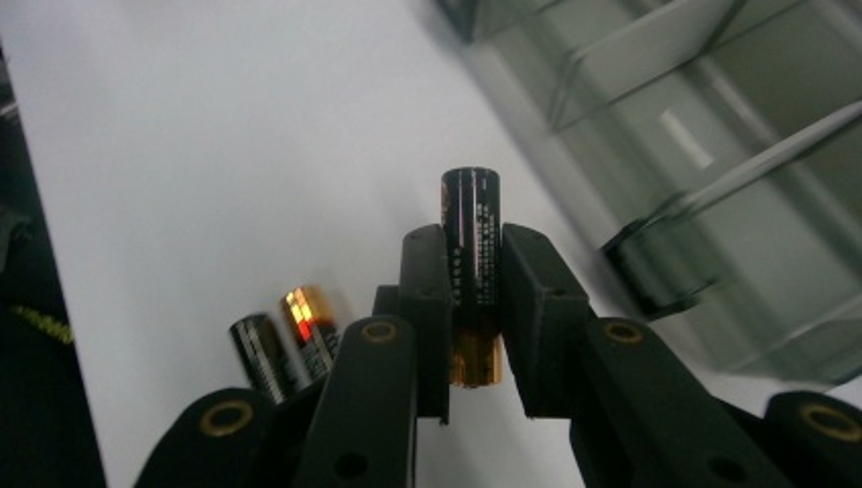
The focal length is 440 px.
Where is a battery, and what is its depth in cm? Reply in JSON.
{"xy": [470, 184], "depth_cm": 9.8}
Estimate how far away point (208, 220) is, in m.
0.164
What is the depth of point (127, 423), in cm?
14.8
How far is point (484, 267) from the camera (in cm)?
9.6
